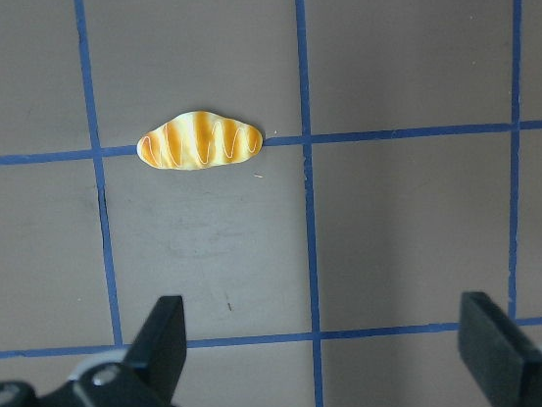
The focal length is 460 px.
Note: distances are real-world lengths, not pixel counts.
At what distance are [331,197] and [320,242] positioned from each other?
0.054m

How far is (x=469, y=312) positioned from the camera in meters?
0.134

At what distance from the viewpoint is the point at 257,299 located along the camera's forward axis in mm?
541

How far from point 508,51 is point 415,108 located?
116 mm

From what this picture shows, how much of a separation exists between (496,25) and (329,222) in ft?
0.913

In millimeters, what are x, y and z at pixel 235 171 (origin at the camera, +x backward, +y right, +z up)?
(-514, -39, 36)

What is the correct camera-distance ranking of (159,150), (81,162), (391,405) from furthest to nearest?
(391,405) > (81,162) > (159,150)

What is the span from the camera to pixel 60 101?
0.505 meters

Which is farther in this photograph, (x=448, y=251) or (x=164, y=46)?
(x=448, y=251)

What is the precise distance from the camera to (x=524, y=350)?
10.7 cm

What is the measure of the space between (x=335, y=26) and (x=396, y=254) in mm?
263

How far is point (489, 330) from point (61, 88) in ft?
1.646

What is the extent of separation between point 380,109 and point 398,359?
0.297m

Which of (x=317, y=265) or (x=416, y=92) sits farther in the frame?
(x=317, y=265)

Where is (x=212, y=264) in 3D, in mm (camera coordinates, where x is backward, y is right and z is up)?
(-535, -68, -70)

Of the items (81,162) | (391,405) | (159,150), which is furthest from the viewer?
(391,405)

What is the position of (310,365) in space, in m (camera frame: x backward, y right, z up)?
(-0.554, 0.047, -0.194)

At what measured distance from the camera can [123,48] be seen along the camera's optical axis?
1.617ft

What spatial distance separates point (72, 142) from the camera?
513mm

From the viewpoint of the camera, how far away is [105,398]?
0.304ft

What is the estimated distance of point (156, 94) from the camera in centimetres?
50.1

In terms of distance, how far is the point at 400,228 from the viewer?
20.52 inches
